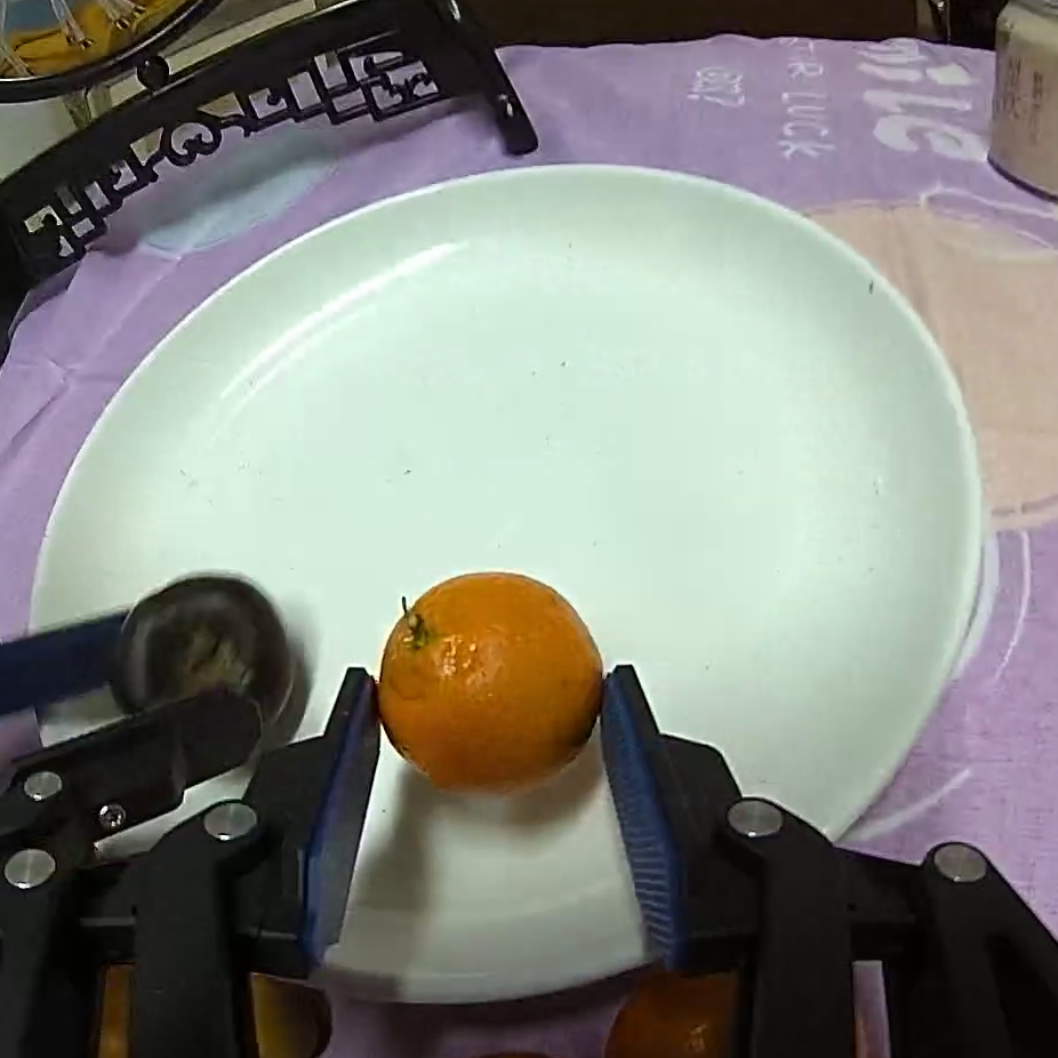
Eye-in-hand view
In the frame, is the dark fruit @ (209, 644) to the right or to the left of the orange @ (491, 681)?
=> left
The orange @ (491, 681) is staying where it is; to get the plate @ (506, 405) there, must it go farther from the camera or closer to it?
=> closer
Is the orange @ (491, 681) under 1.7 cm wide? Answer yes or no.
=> no
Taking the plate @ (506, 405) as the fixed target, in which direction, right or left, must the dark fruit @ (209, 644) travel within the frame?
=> right
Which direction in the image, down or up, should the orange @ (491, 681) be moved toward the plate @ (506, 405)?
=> up
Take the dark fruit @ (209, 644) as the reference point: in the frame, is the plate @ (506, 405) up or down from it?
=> up
